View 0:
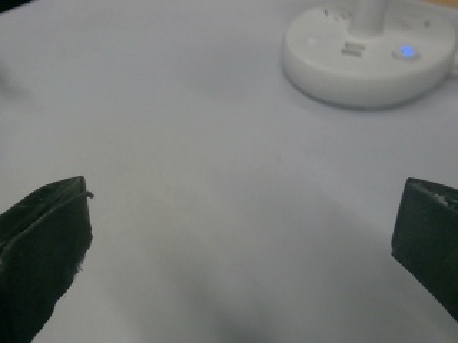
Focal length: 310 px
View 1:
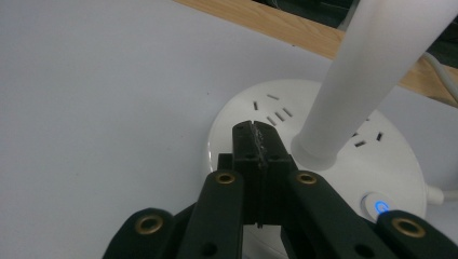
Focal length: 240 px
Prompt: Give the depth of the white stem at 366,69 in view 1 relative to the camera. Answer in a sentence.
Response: The depth is 7.3 cm.

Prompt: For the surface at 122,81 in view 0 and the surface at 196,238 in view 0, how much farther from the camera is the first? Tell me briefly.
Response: 10.8 cm, approximately.

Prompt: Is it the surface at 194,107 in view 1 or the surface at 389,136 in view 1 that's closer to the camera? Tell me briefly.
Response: Closer: the surface at 389,136 in view 1

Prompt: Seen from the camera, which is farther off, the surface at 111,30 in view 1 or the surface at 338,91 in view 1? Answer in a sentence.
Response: The surface at 111,30 in view 1 is farther.

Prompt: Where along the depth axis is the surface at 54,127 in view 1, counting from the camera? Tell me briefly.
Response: Roughly 16.3 cm.

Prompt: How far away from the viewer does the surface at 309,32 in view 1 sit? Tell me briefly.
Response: 29.1 cm, roughly.

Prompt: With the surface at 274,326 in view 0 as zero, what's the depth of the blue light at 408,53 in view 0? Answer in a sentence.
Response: My estimate is 7.0 cm.

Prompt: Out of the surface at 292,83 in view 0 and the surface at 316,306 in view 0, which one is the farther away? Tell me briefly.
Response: The surface at 292,83 in view 0.

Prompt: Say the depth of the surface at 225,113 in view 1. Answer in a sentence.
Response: I'd estimate 14.0 cm.

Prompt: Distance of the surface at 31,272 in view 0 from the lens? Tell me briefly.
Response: Approximately 5.9 cm.

